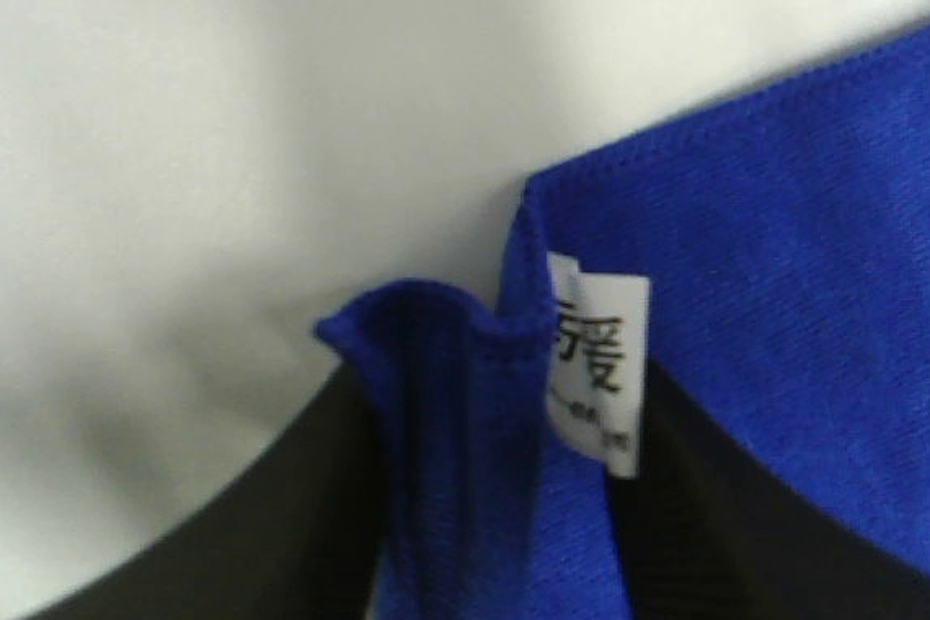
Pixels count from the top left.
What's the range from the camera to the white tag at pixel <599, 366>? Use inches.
The white tag at pixel <599, 366> sits about 3.9 in away.
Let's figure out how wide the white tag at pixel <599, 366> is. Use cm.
Somewhere near 1.2 cm.
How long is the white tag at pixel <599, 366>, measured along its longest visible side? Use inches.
Roughly 1.0 in at its longest.
